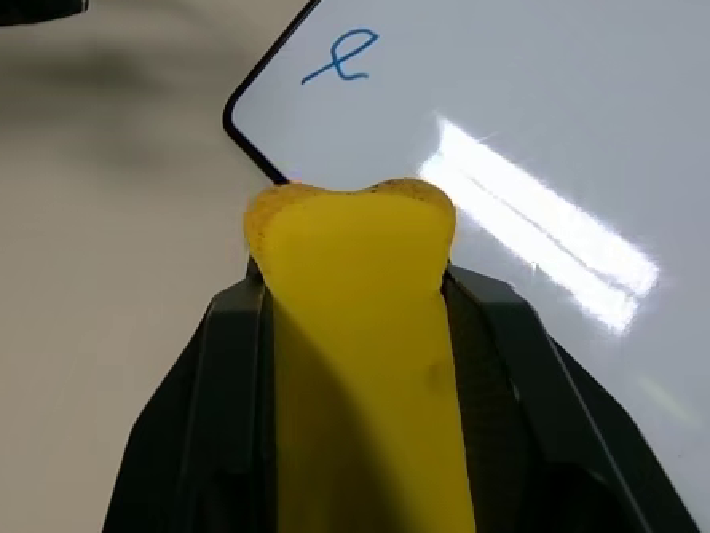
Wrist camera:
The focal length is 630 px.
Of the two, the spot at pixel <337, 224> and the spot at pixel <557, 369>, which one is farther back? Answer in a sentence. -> When the spot at pixel <337, 224> and the spot at pixel <557, 369> are compared by camera distance, the farther is the spot at pixel <337, 224>.
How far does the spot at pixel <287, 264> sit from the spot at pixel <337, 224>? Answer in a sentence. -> In the real scene, the spot at pixel <337, 224> and the spot at pixel <287, 264> are separated by 1.0 centimeters, point to point.
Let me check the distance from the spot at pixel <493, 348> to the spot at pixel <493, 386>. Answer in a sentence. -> Taking depth into account, the spot at pixel <493, 348> and the spot at pixel <493, 386> are 0.5 centimeters apart.
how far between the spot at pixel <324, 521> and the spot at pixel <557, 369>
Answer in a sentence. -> Between the spot at pixel <324, 521> and the spot at pixel <557, 369>, the distance is 3.6 centimeters.
